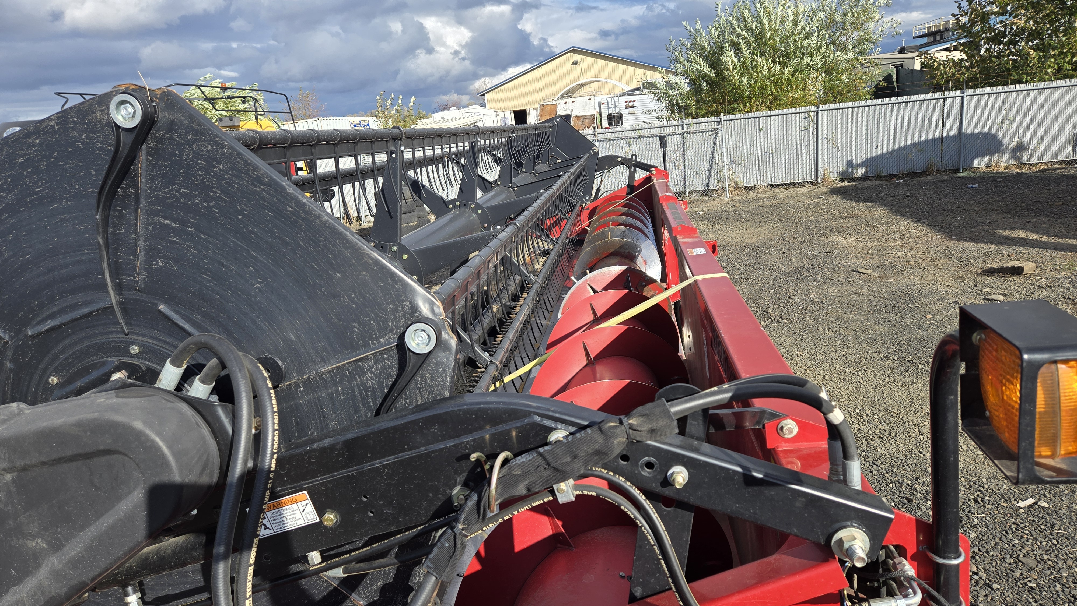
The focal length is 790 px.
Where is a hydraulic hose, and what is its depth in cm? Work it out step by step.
Position in the image: (785, 394)
Edges: (673, 401), (854, 439)
Size in the image = √((854 − 673)² + (439 − 401)²) = 185 px
Actual size ≈ 32.8 cm
Depth = focal length × actual size / size in the image = 790 × 32.8 / 185 = 140.1 cm
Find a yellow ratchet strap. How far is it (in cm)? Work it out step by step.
Position in the image: (612, 323)
Edges: (489, 390), (726, 274)
Size in the image = √((726 − 489)² + (390 − 274)²) = 264 px
Actual size ≈ 83.0 cm
Depth = focal length × actual size / size in the image = 790 × 83.0 / 264 = 248.4 cm
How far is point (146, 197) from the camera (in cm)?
146.3
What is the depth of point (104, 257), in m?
1.466
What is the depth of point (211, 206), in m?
1.467
